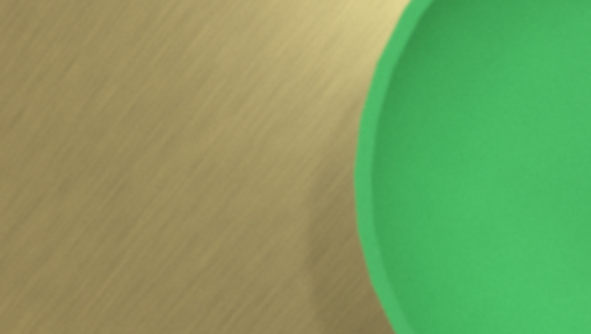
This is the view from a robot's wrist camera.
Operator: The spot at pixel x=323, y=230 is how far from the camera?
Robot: 215 mm
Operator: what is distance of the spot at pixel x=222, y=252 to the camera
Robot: 219 mm
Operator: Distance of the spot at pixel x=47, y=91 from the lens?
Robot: 215 mm
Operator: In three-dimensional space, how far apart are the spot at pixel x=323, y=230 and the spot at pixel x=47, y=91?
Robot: 63 mm
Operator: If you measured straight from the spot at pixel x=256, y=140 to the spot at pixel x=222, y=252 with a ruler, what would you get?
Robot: 26 mm
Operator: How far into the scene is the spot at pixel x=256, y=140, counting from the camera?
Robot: 211 mm
